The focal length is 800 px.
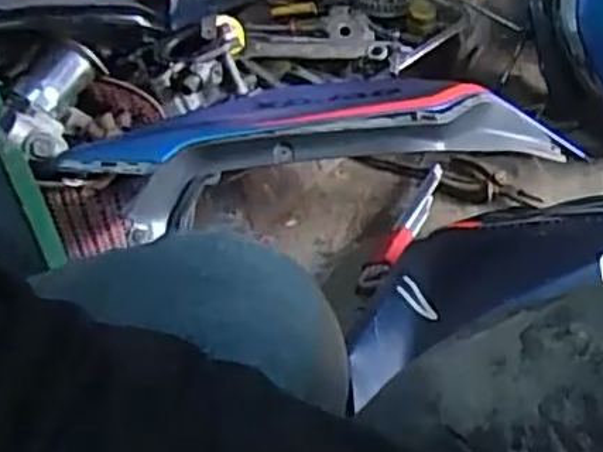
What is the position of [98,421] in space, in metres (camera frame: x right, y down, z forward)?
(-0.072, 0.070, 0.319)

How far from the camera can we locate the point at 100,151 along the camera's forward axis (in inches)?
29.00

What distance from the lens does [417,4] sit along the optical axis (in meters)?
1.06

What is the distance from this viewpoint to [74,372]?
12.63 inches

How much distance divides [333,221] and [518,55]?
0.38 m

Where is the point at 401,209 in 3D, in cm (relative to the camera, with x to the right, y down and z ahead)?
(12.9, -2.1, 102.4)

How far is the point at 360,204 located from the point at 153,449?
0.73 m

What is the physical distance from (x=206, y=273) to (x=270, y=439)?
0.09m

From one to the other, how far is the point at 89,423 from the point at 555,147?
29.07 inches

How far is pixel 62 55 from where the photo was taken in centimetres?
79.2

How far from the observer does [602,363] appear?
305mm

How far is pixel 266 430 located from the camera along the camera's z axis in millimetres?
325

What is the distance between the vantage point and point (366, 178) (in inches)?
41.60

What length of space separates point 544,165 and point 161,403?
0.83 metres

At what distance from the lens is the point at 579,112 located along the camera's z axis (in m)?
1.07

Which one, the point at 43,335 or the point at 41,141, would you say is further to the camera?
the point at 41,141

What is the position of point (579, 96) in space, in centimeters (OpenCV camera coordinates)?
(38.7, -17.8, 106.7)

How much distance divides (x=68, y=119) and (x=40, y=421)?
21.63 inches

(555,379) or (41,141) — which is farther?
(41,141)

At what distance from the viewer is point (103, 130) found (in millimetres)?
801
